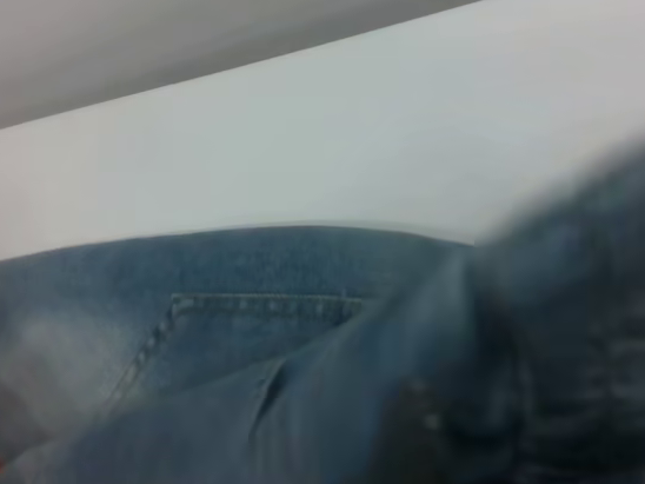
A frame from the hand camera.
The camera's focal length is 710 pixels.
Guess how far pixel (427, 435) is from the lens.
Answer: 4.1 in
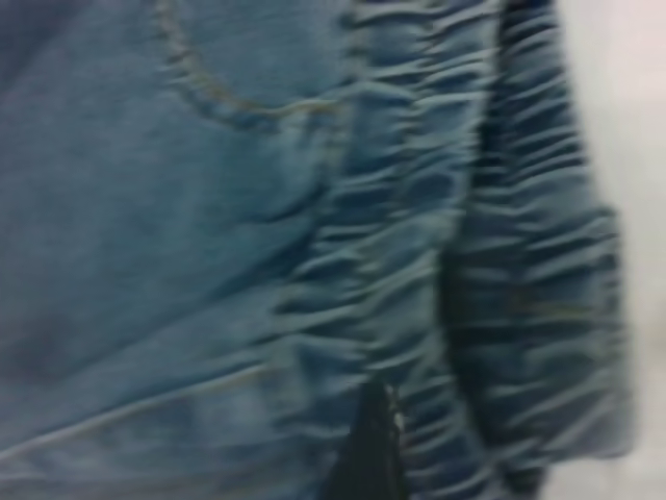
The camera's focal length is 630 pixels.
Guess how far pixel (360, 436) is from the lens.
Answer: 4.0 in
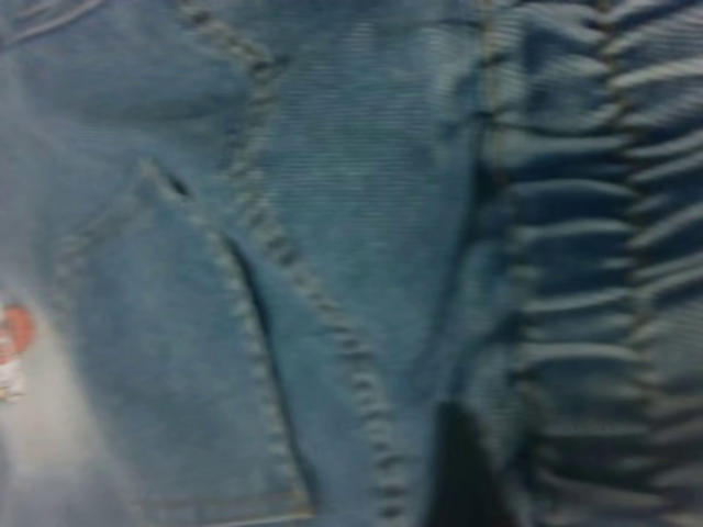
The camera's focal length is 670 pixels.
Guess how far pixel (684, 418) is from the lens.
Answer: 4.9 in
